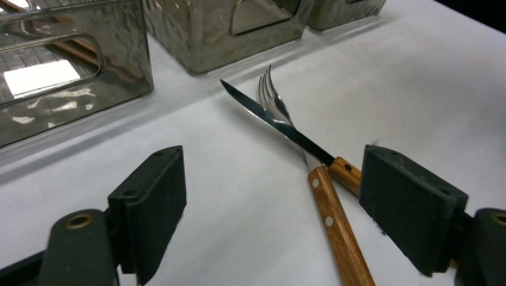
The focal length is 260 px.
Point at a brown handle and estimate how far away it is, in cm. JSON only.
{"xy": [353, 271], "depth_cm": 13.8}
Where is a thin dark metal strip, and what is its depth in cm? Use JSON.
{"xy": [285, 129], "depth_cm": 19.0}
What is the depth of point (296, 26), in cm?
27.6
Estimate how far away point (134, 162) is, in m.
0.168
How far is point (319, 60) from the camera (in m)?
0.280
